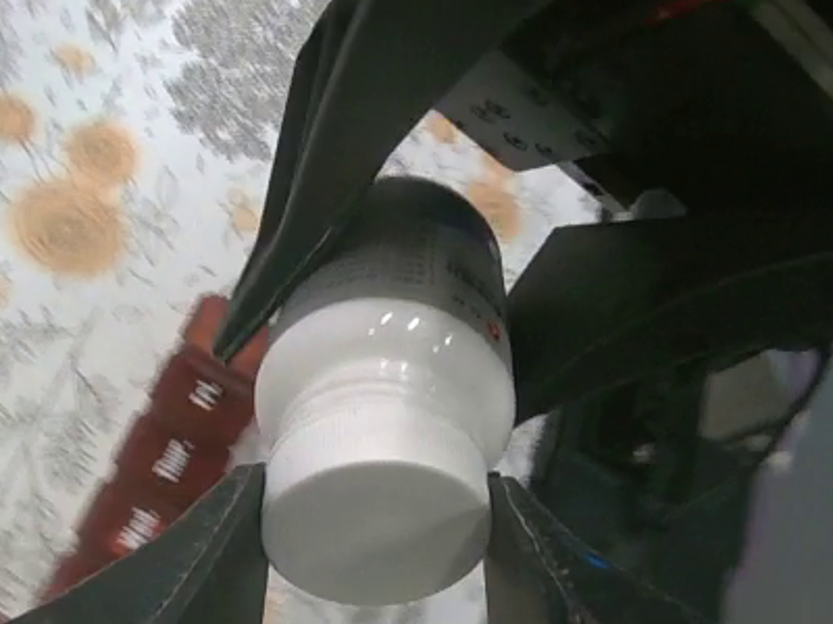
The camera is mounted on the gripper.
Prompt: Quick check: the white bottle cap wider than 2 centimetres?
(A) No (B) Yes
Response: (B)

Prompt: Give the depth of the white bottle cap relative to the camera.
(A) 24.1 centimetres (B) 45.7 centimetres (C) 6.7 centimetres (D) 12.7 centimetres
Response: (D)

